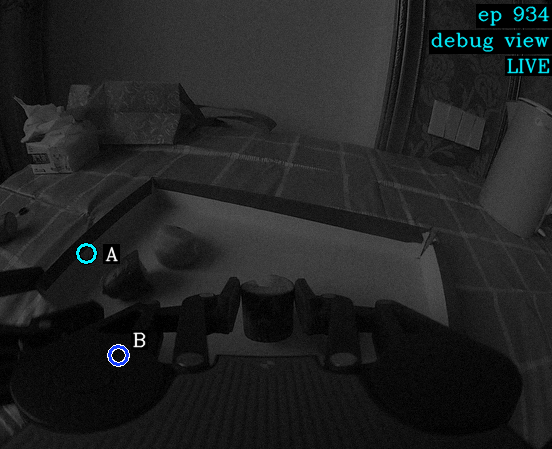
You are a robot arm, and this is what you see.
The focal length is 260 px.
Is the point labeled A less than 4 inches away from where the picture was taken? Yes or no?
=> No.
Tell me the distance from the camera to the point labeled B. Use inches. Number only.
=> 2.0
